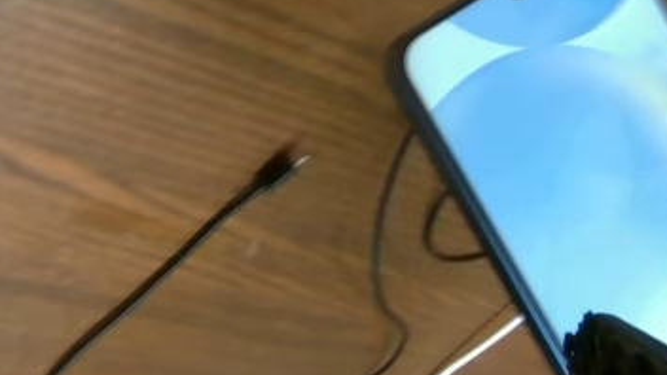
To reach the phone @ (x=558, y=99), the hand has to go right.
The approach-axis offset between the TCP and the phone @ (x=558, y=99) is 6.9 cm.
